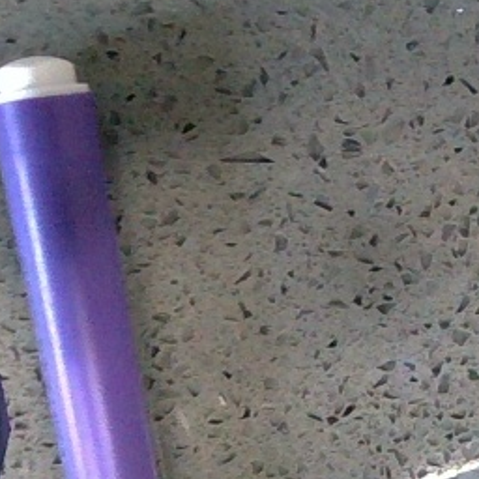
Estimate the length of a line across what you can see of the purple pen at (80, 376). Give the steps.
True size ≈ 1.5 cm
Opposite edges: (45, 383), (137, 367)
Size in pixels = √((137 - 45)² + (383 - 367)²) = 93 px
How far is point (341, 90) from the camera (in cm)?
12.2
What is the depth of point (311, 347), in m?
0.13
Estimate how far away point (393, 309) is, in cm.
12.8
